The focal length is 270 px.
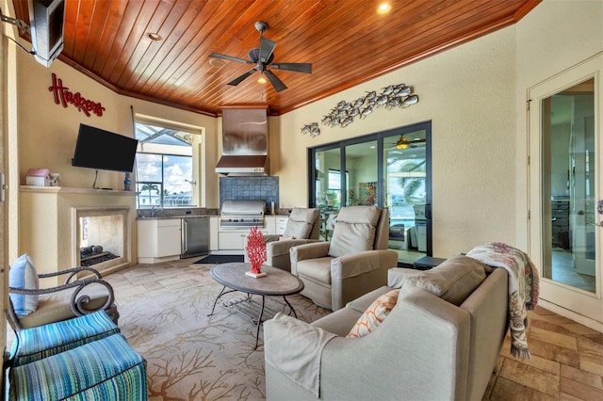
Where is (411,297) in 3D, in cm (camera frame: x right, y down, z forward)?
(35, 31, 86)

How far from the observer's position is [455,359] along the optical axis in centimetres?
75

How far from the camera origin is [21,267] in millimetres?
1640

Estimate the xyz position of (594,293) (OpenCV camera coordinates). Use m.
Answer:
(2.47, 0.78, 2.28)

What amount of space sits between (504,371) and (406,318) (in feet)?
4.83

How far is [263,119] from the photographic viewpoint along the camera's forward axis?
17.5 ft

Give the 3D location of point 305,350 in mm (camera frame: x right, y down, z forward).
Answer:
(17, 613, 1104)

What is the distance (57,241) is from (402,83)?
4.80 meters

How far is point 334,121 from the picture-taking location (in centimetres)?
462

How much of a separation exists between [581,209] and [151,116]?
19.4 feet

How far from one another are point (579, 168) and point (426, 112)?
1630 millimetres

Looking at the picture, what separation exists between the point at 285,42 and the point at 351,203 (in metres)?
2.61

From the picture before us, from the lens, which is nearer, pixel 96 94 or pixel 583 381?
pixel 583 381

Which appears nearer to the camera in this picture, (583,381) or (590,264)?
(583,381)

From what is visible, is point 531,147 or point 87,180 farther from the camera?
point 87,180

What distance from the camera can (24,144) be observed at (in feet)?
9.97

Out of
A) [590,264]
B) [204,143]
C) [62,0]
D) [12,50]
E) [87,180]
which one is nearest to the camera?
[62,0]

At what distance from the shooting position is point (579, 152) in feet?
8.09

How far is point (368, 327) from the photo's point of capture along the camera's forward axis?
3.51 feet

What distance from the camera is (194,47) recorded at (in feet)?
10.6

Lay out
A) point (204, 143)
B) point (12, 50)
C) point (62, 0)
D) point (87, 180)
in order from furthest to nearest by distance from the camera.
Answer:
point (204, 143) > point (87, 180) > point (12, 50) > point (62, 0)

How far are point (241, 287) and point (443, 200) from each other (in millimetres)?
2646

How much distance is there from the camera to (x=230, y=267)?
2.62 meters
